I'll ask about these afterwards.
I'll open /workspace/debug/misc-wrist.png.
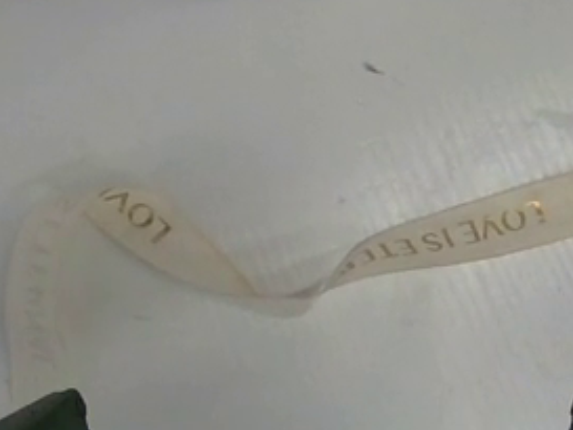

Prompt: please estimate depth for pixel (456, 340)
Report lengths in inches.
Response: 12.3 inches

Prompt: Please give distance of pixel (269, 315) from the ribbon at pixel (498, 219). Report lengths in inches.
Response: 3.7 inches

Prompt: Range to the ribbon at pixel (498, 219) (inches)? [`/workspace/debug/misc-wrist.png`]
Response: 12.4 inches

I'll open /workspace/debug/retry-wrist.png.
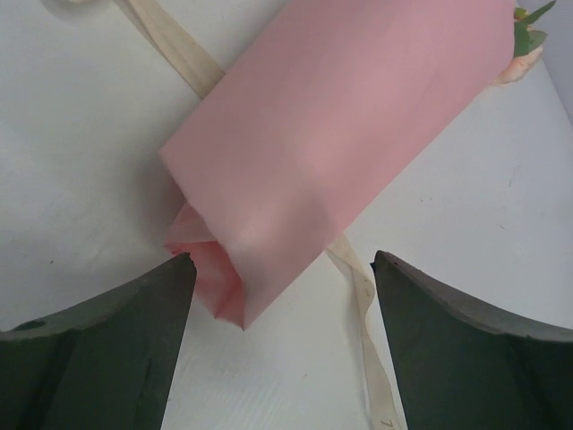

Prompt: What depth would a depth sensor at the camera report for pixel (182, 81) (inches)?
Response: 7.5 inches

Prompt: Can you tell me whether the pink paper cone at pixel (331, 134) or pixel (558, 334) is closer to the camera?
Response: Pixel (558, 334)

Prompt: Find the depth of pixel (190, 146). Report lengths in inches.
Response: 6.3 inches

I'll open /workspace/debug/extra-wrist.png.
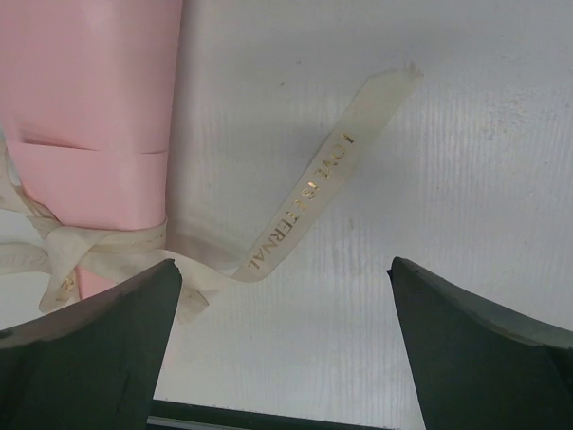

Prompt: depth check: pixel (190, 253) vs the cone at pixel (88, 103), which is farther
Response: Pixel (190, 253)

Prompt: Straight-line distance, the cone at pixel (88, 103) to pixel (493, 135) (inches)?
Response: 9.2 inches

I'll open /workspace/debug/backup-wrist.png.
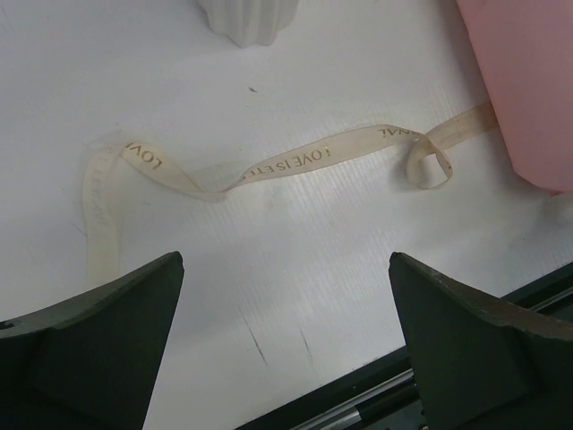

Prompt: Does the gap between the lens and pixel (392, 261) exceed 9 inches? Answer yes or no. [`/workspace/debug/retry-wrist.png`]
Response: No

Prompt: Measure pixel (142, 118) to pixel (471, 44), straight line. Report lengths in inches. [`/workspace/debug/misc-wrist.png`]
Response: 5.0 inches

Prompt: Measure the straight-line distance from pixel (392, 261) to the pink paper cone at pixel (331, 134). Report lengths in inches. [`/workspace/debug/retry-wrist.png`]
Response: 2.7 inches

